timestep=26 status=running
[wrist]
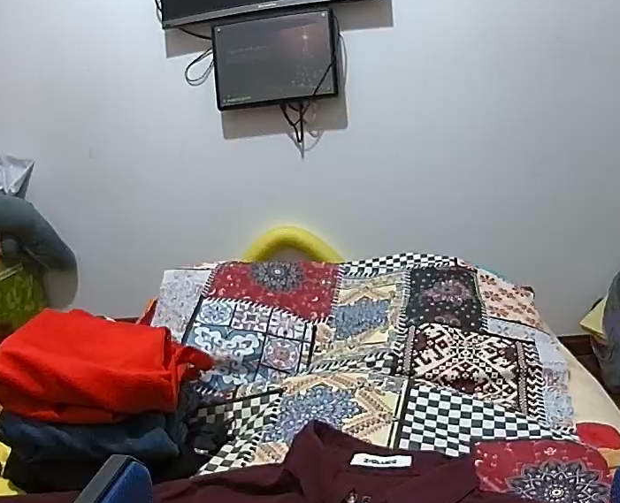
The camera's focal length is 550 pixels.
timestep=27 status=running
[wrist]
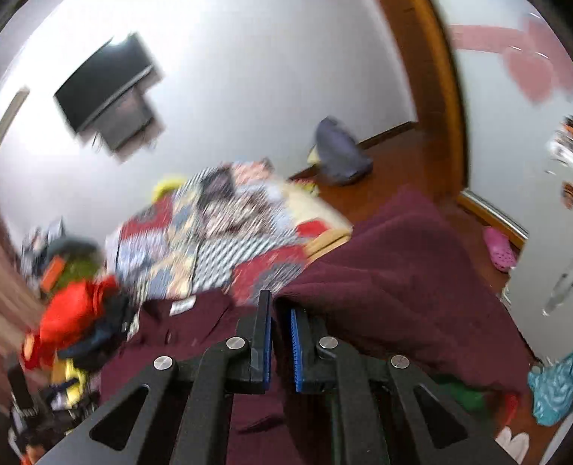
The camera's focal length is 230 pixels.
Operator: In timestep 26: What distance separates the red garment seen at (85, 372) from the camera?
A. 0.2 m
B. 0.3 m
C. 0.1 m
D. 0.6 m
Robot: D
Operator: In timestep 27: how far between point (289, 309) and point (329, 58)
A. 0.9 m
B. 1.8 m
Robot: B
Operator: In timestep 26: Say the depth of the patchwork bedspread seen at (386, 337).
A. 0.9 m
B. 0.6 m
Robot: A
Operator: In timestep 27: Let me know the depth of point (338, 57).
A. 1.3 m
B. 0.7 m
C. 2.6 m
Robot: A
